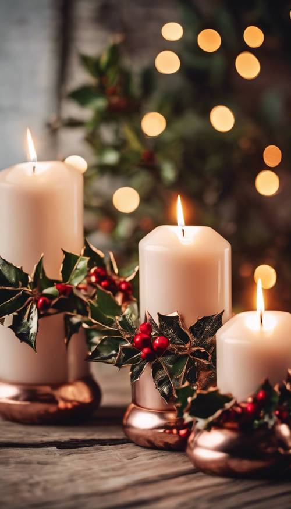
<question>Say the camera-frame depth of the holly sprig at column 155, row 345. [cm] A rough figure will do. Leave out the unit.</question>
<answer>74</answer>
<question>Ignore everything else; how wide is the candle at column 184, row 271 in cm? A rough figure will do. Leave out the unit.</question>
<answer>8</answer>
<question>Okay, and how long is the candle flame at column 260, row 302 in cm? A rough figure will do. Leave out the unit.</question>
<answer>3</answer>
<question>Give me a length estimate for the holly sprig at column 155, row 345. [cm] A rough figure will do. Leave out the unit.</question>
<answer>10</answer>
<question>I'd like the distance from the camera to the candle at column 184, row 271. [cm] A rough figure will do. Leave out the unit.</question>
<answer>75</answer>
